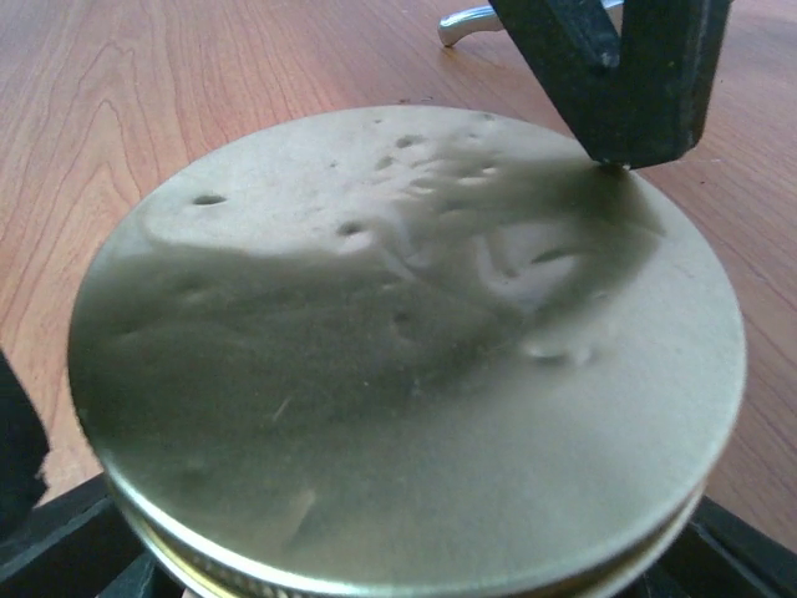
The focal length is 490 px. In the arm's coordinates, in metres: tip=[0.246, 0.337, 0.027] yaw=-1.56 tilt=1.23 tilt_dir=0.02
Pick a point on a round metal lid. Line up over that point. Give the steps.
Round metal lid: pixel (396, 349)
Going straight down, the gripper lands at: (404, 471)
Offset right in the picture ≈ 0.002 m
Offset up in the picture ≈ -0.010 m (as if seen from straight overhead; perspective puts the point's pixel above the landing spot)
Picture right, in the arm's axes = (cos(yaw), sin(yaw)) = (cos(-1.56), sin(-1.56)) = (0.011, -1.000)
Picture up, in the arm's axes = (-sin(yaw), cos(yaw)) = (1.000, 0.011)
Move = offset right × picture right + offset up × picture up = 0.002 × (0.011, -1.000) + (-0.010) × (1.000, 0.011) = (-0.010, -0.002) m
Target = tip + move = (0.246, 0.337) + (-0.010, -0.002) = (0.236, 0.335) m
Length of the move = √((-0.010)² + (-0.002)²) = 0.010 m
Lined up before the move (within 0.02 m)? 0.010 < 0.02, so yes
